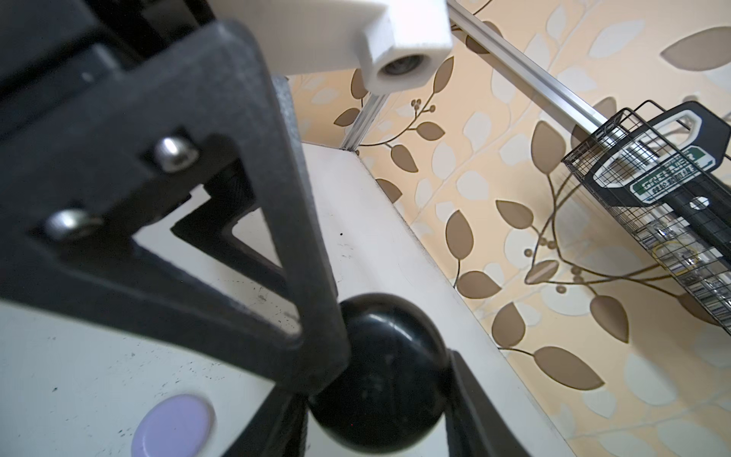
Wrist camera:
The black case at pixel (x=390, y=368) is at a depth of 0.077 meters.
Pixel (x=618, y=432) is at a depth of 0.488 meters.
Pixel (x=464, y=137) is at a depth of 0.628 meters.
Pixel (x=432, y=211) is at a depth of 0.692 meters.
